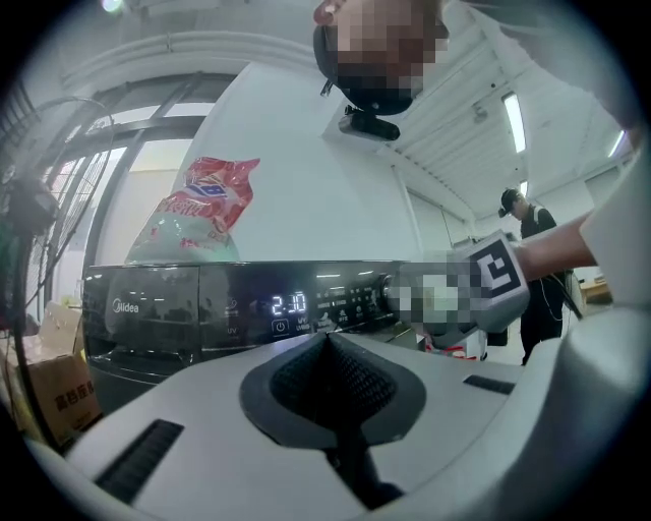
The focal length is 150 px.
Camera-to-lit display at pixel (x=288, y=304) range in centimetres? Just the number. 17.9
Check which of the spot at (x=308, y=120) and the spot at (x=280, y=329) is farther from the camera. spot at (x=308, y=120)
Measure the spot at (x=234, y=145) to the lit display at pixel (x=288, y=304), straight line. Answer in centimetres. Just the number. 152.9
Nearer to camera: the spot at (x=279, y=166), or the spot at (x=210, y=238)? spot at (x=210, y=238)
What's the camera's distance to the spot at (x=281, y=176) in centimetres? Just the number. 115.2
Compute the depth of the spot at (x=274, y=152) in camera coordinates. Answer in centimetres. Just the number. 117.3
